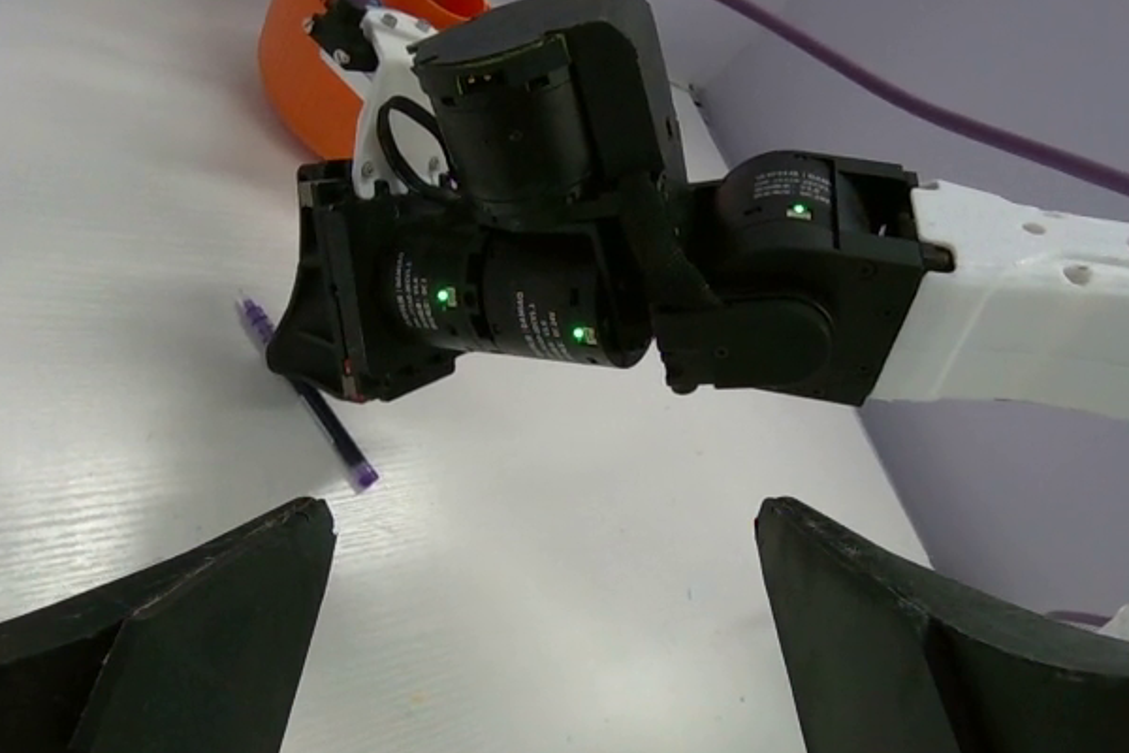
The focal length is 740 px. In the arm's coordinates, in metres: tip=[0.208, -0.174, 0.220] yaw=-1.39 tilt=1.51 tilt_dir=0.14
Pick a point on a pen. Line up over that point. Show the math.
Pen: pixel (332, 432)
Where the gripper would land: (236, 721)
Error right in the picture ≈ 0.011 m
Error up in the picture ≈ 0.142 m
Picture right, in the arm's axes = (cos(yaw), sin(yaw)) = (cos(-1.39), sin(-1.39)) = (0.180, -0.984)
Picture up, in the arm's axes = (-sin(yaw), cos(yaw)) = (0.984, 0.180)
Move = error right × picture right + error up × picture up = 0.011 × (0.180, -0.984) + 0.142 × (0.984, 0.180) = (0.142, 0.015) m
Goal = tip + move = (0.208, -0.174) + (0.142, 0.015) = (0.350, -0.159) m
Length of the move = √(0.142² + 0.015²) = 0.143 m
Lined up before the move (within 0.02 m)? 0.143 ≥ 0.02, so no
